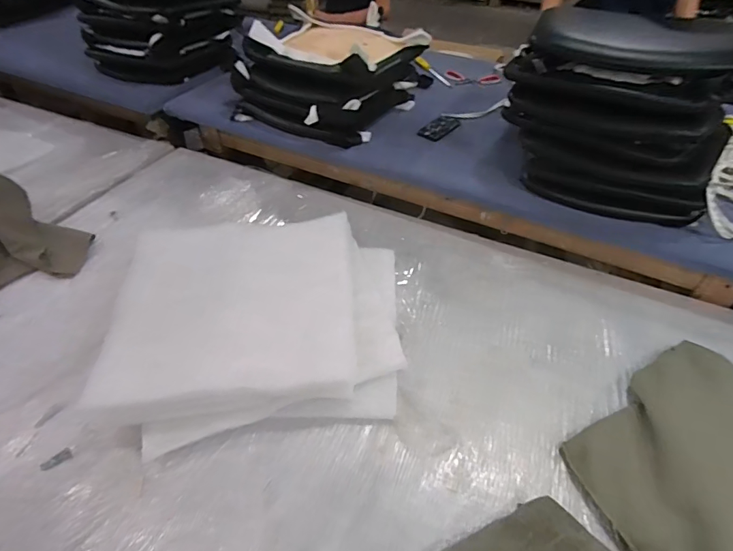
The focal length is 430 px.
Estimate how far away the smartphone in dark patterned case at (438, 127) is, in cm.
144.0
